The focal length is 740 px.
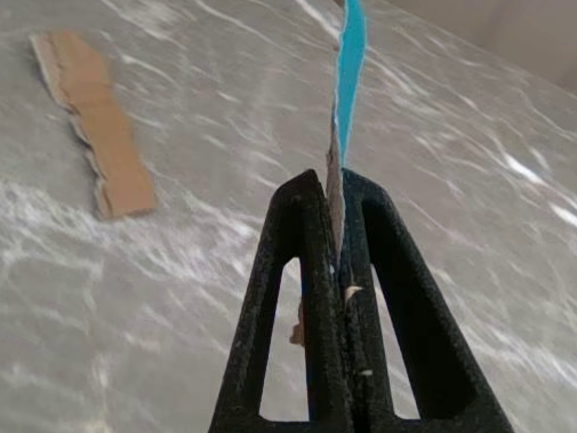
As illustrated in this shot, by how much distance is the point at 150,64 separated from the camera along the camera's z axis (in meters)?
0.458

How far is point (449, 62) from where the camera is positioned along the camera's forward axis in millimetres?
571

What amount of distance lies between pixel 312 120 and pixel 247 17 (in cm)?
10.2

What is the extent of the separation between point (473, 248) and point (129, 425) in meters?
0.237

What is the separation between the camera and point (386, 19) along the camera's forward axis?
57.9 cm

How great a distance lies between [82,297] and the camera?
344mm

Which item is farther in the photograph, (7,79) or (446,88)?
(446,88)

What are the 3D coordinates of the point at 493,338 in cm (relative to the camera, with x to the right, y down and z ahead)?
(11.2, 6.8, 41.2)

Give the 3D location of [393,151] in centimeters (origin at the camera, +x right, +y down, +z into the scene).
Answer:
(6.7, -4.2, 48.5)

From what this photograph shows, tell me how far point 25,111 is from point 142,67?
0.082m

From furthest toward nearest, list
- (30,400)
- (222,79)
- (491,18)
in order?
(491,18) > (222,79) > (30,400)

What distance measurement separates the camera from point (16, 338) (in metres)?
0.321

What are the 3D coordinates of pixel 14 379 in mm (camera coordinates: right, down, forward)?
(-116, 69, 309)

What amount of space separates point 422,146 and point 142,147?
19.0cm

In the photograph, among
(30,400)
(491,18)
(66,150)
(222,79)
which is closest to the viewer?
(30,400)

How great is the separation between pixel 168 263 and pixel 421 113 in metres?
0.232

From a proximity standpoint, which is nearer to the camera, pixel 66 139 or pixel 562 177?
pixel 66 139

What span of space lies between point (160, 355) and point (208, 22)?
25.6cm

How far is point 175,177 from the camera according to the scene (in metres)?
0.407

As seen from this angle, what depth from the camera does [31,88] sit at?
1.356ft

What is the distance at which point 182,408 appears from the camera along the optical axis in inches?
12.84

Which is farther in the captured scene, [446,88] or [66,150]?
[446,88]

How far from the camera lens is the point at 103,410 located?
0.313m
